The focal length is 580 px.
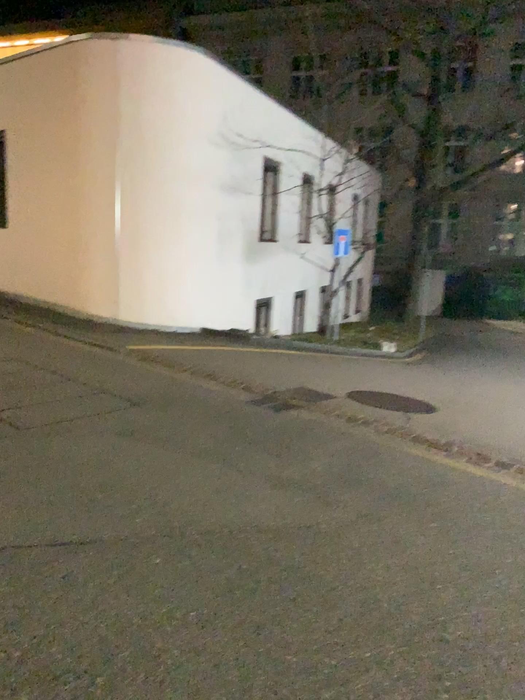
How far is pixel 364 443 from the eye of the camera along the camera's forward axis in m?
4.92

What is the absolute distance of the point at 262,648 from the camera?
7.64 feet

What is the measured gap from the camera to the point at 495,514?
12.4 ft

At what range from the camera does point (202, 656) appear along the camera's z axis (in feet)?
7.39

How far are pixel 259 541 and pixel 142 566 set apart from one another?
669 millimetres

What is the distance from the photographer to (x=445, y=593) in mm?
2848

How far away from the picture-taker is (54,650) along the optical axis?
2209 millimetres

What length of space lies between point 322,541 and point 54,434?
2.26 m

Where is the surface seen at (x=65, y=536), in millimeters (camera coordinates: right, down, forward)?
(-1017, 1005, 3018)

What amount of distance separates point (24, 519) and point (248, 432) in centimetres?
215

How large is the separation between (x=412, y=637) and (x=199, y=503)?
1.50 m

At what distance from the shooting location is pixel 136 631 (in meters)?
2.35

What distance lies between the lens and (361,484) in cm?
407

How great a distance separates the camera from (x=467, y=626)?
261 cm

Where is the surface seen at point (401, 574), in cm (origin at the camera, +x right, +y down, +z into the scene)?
(72, 119, 297)

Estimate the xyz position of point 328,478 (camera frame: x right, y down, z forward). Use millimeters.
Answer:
(472, 964, 4113)
